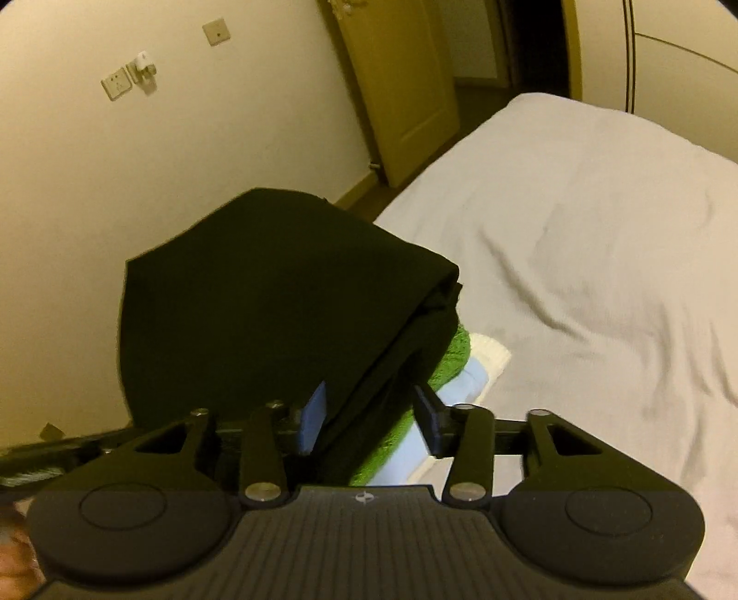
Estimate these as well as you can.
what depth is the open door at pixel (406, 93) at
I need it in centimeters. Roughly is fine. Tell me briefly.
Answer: 144 cm, roughly.
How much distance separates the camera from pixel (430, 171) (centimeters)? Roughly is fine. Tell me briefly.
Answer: Estimated at 61 cm.
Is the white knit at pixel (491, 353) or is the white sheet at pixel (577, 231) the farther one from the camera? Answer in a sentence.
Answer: My answer is the white sheet.
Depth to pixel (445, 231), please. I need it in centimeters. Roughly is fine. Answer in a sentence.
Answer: It's 49 cm away.
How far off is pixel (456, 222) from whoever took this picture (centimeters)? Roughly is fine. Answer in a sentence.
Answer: It's roughly 49 cm from the lens.
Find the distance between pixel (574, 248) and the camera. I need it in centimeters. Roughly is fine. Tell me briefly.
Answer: Approximately 40 cm.
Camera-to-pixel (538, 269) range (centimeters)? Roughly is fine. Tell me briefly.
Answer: 40 cm or so.
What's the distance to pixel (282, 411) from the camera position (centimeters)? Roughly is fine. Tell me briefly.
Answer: 10 cm from the camera.
